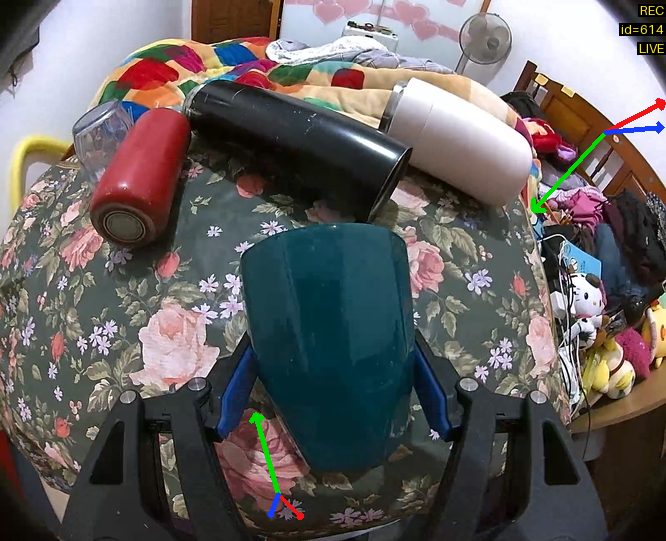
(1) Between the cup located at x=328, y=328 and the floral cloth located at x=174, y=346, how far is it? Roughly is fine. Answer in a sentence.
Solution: I'd say 0.10 m.
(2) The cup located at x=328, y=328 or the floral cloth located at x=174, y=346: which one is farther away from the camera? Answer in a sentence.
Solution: My answer is the floral cloth.
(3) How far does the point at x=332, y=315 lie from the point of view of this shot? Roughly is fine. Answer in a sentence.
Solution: Its depth is about 0.08 m.
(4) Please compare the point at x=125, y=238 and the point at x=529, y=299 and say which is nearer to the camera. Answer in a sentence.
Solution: The nearer one is the point at x=125, y=238.
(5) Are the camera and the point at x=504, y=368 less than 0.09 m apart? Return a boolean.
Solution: False
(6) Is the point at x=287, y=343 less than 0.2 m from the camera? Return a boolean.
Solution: True
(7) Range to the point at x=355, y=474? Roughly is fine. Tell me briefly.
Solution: 0.10 m.
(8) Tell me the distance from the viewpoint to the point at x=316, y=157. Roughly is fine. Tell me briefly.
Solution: Estimated at 0.15 m.
